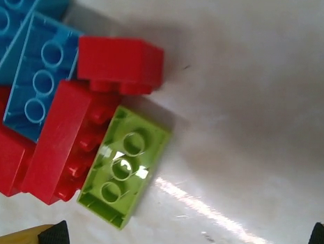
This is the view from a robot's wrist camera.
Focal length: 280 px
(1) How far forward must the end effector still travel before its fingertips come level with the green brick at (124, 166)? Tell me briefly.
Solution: Estimated 6.1 centimetres.
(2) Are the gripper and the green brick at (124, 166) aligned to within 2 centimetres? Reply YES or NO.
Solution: NO
